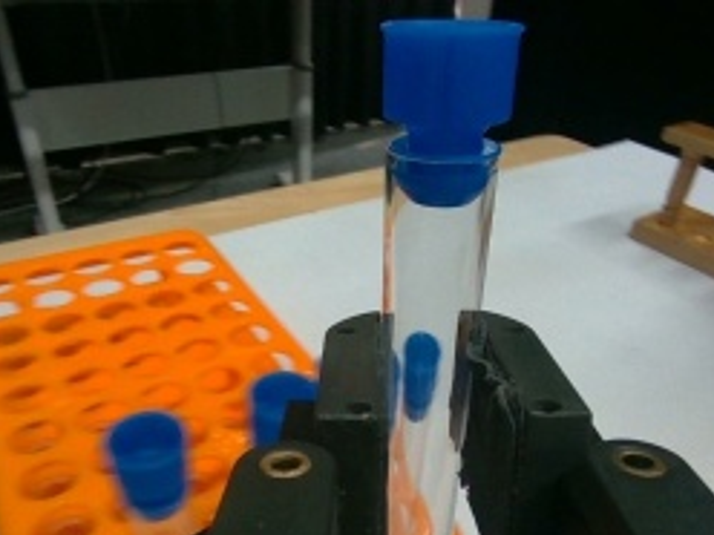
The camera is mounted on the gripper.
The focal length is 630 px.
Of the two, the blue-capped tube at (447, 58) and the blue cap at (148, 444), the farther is the blue cap.
